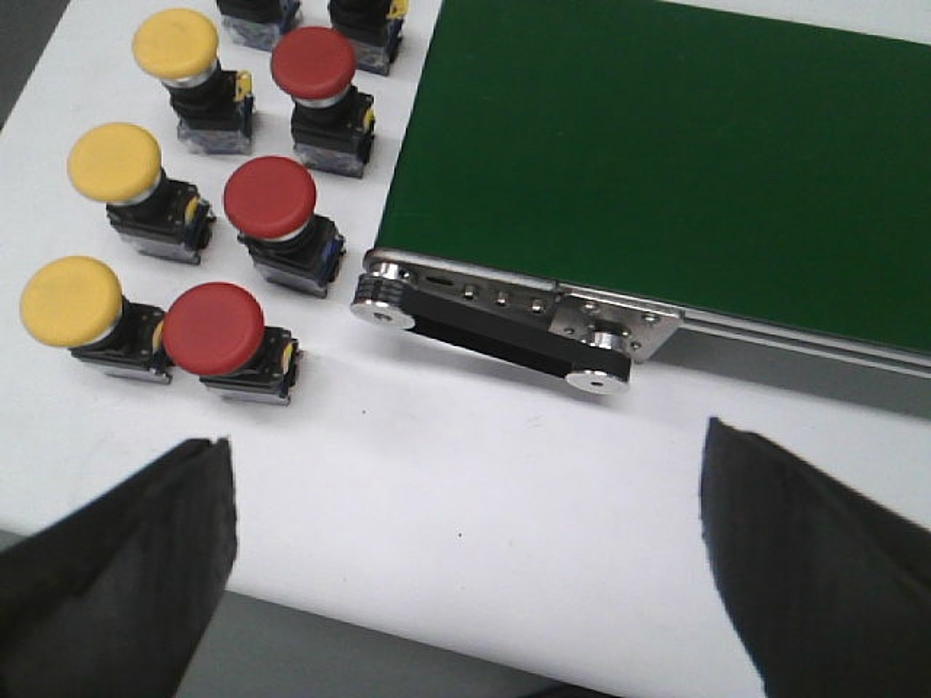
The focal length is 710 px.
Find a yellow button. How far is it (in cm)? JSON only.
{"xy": [73, 298], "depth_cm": 27.8}
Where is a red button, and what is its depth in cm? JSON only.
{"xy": [214, 326], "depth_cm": 27.6}
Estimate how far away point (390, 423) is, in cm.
33.8
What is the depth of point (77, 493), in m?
0.327
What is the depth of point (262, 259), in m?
0.330
